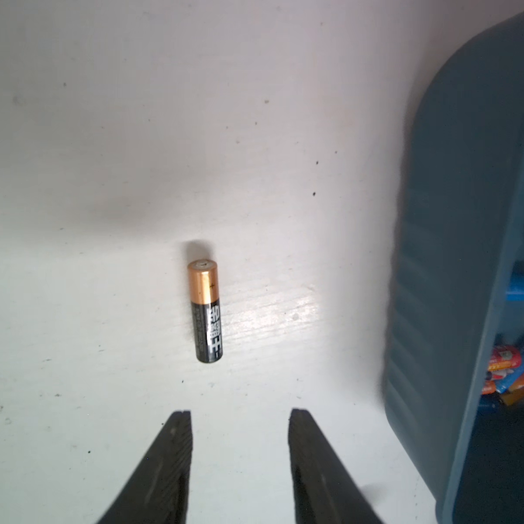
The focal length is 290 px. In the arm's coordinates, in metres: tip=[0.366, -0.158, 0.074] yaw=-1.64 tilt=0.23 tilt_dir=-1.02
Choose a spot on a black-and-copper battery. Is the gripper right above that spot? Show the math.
Black-and-copper battery: at (206, 313)
Going straight down, the gripper lands at: (224, 331)
Gap right in the picture ~ -0.009 m
Gap up in the picture ~ 0.012 m
Picture right, in the arm's axes = (cos(yaw), sin(yaw)) = (cos(-1.64), sin(-1.64)) = (-0.069, -0.998)
Picture up, in the arm's axes = (-sin(yaw), cos(yaw)) = (0.998, -0.069)
Move = gap right * picture right + gap up * picture up = -0.009 * (-0.069, -0.998) + 0.012 * (0.998, -0.069) = (0.013, 0.008) m
New position = tip + move = (0.366, -0.158) + (0.013, 0.008) = (0.379, -0.150) m
Distance to move = sqrt(0.013**2 + 0.008**2) = 0.015 m
Lined up (within 0.02 m)? 0.015 < 0.02, so yes
